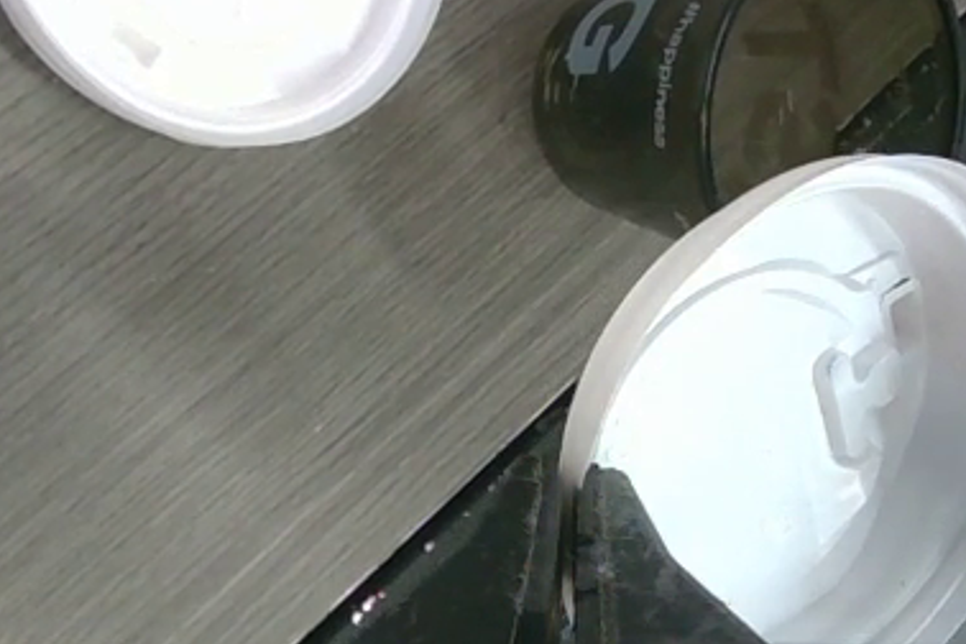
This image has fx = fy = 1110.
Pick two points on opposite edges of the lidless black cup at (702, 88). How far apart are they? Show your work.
Physical size ≈ 10.9 cm
Opposite edges: (541, 136), (953, 16)
Apparent size = sqrt((953 - 541)^2 + (136 - 16)^2) = 429 px
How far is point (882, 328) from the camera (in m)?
0.17
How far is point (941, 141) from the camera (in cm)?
29.1
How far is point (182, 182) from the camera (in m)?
0.26
